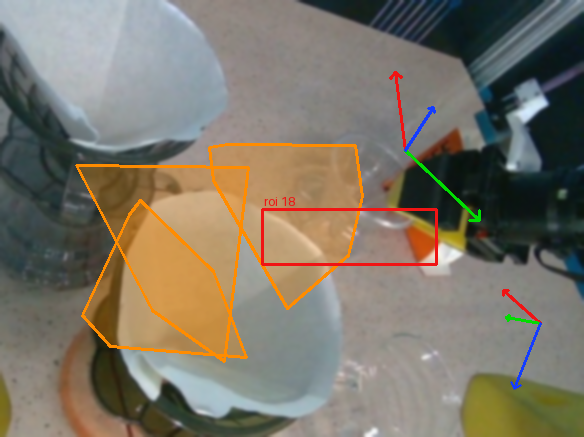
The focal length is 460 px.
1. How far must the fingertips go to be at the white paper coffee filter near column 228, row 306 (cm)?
14.9 cm
